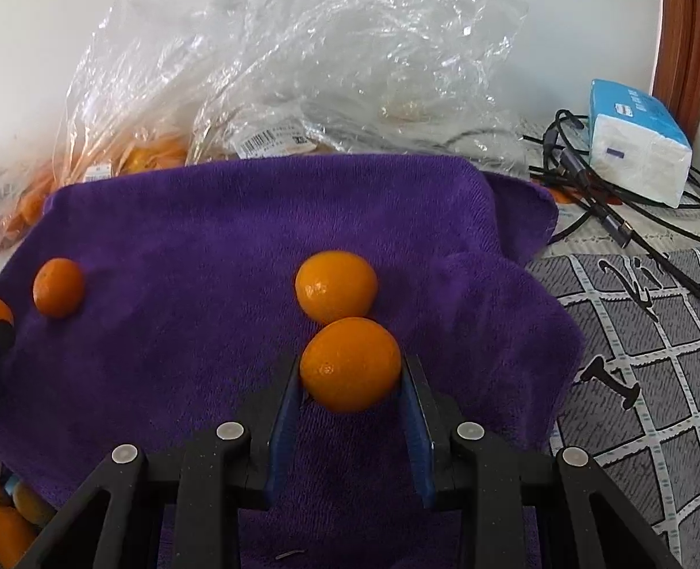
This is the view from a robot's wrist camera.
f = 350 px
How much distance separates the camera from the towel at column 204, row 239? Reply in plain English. The camera sees the towel at column 204, row 239 at a depth of 20.8 cm.
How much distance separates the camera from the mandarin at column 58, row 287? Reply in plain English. The camera sees the mandarin at column 58, row 287 at a depth of 16.4 cm.
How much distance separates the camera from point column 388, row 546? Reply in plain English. The camera sees point column 388, row 546 at a depth of 9.6 cm.
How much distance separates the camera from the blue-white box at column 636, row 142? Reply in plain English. The camera sees the blue-white box at column 636, row 142 at a depth of 18.1 cm.
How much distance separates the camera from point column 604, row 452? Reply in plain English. The camera sees point column 604, row 452 at a depth of 10.0 cm.
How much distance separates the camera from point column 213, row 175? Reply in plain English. The camera sees point column 213, row 175 at a depth of 20.7 cm.
